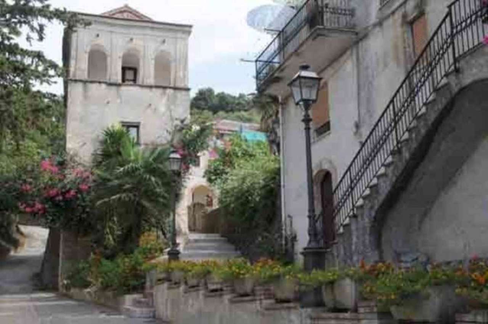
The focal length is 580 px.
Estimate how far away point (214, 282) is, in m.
9.86
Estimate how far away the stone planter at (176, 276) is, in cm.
1211.7
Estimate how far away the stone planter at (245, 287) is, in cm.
853.9
